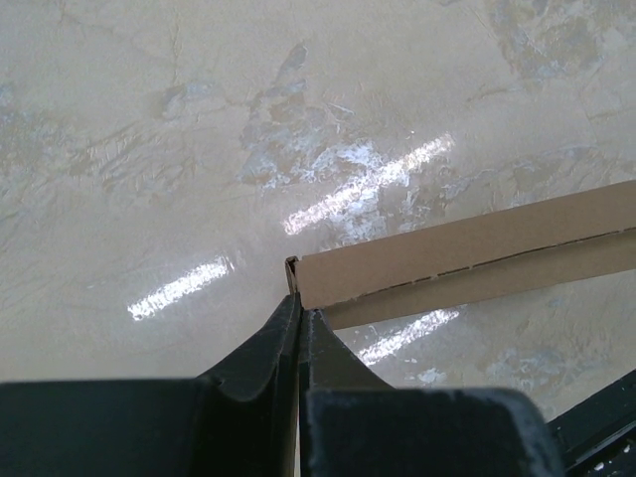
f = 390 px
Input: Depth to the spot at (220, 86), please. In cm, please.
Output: 29.2 centimetres
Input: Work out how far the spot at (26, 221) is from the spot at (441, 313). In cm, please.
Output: 31.3 centimetres
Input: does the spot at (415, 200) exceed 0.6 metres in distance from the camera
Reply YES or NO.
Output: NO
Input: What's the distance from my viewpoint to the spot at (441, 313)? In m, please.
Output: 0.283 metres
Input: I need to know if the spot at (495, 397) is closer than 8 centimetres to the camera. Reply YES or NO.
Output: YES
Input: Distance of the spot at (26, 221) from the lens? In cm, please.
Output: 28.2 centimetres
